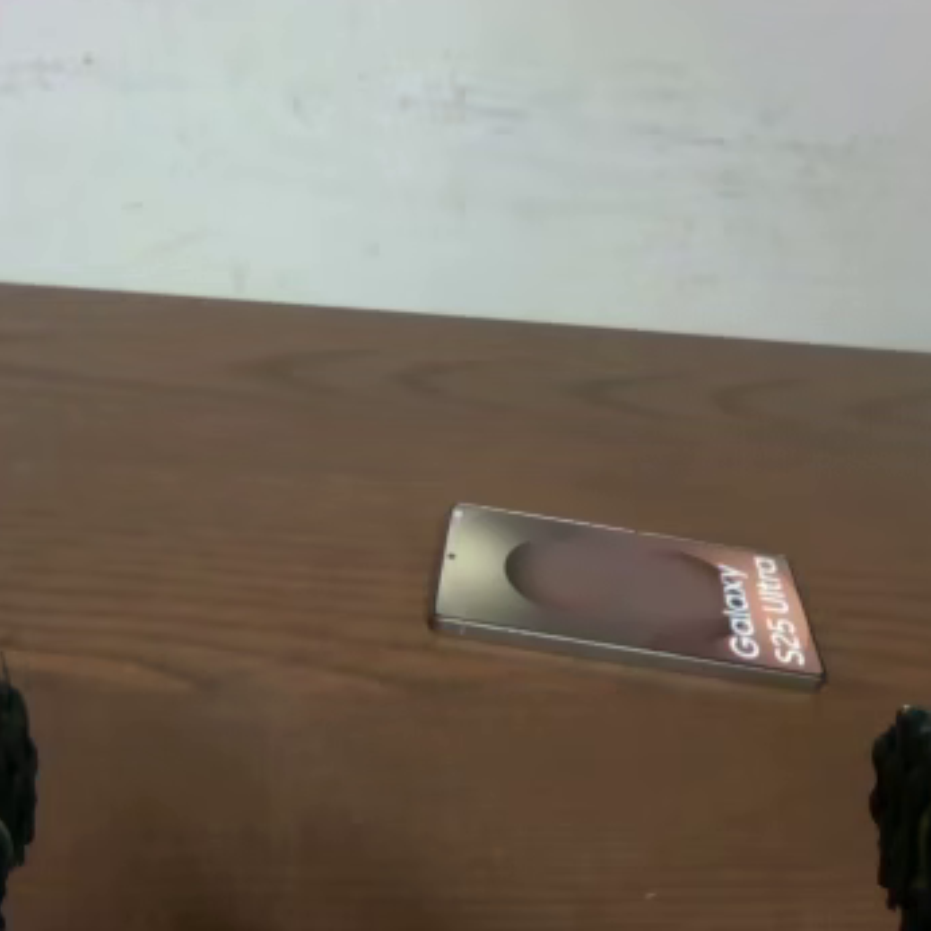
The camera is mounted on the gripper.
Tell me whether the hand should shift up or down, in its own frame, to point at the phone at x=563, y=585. down
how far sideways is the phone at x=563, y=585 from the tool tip 1.5 in right
